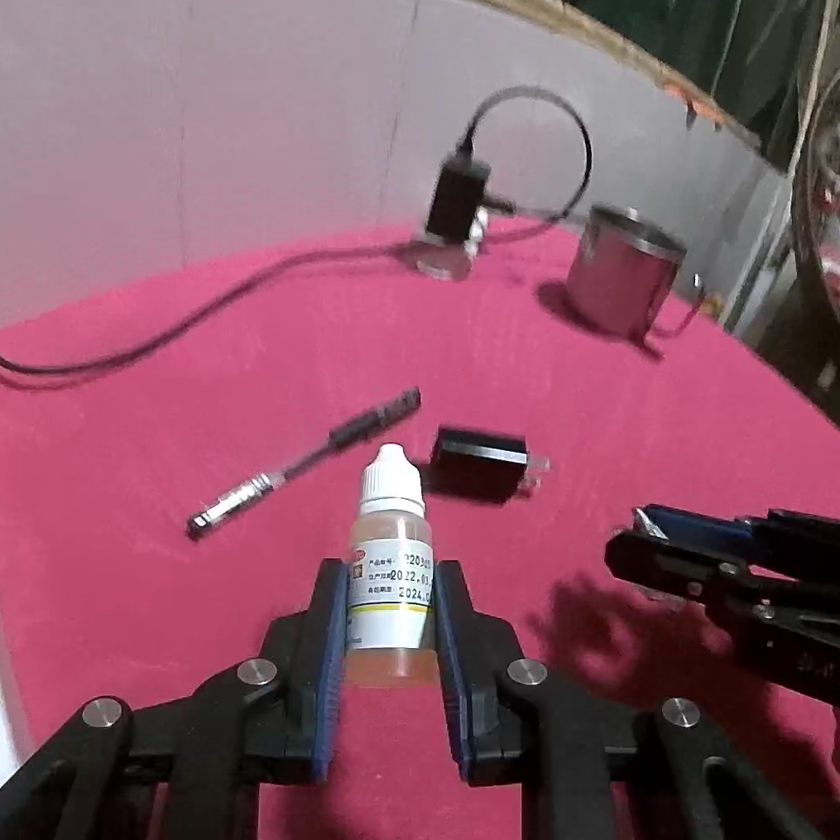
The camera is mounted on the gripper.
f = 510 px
[request] how wide would u say the small dropper bottle at [391, 560] is
Report lengths in inches. Use a full sentence.
[reply] The breadth of the small dropper bottle at [391, 560] is about 0.8 in.
[request] In terms of depth, which comes first from the camera: the black pen at [302, 461] or the pink tablecloth at [228, 378]? Use a full sentence.
[reply] Of the pink tablecloth at [228, 378] and the black pen at [302, 461], the one nearer the lens is the black pen.
[request] Distance from camera: which is greater, the small dropper bottle at [391, 560] or the black plug adapter at [480, 457]? Use a full sentence.
[reply] Given the small dropper bottle at [391, 560] and the black plug adapter at [480, 457], the farther one from the lens is the black plug adapter.
